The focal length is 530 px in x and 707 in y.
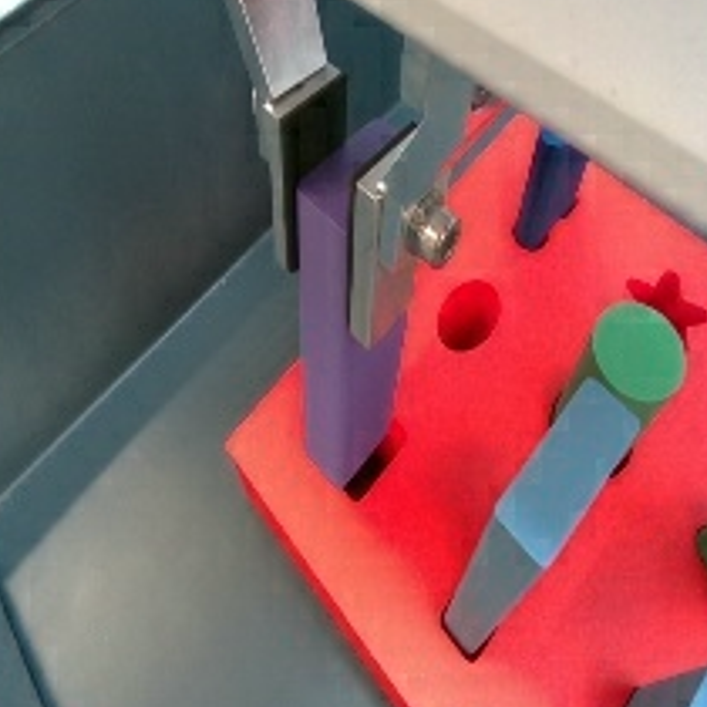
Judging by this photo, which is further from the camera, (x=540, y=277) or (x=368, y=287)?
(x=540, y=277)

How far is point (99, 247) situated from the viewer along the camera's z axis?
0.282 metres

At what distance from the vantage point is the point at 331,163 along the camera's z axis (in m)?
0.148

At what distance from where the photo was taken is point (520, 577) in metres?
0.132

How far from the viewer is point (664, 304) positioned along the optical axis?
0.275 metres

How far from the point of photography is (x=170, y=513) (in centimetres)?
28.0

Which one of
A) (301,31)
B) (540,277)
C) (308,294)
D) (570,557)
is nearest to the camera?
(301,31)

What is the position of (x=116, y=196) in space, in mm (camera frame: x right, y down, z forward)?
(-130, -64, 280)

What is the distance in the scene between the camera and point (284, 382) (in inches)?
10.10

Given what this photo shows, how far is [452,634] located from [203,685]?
0.410 feet

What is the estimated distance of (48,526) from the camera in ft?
0.914

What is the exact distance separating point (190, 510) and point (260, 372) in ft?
0.242

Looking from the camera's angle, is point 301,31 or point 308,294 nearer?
point 301,31

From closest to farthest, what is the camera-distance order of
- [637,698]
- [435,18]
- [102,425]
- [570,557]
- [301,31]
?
[435,18] < [301,31] < [637,698] < [570,557] < [102,425]

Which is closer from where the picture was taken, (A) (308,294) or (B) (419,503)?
(A) (308,294)

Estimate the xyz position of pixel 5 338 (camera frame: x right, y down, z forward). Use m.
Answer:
(-0.183, -0.006, 0.262)

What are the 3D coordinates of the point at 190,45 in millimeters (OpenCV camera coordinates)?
(-89, -125, 282)

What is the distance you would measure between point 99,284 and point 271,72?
203 millimetres

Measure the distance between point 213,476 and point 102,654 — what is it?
8.7 centimetres

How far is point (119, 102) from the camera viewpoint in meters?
0.266

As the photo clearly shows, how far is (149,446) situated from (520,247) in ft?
0.728

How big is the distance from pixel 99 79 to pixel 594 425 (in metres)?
0.252

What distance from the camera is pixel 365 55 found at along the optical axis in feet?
1.209
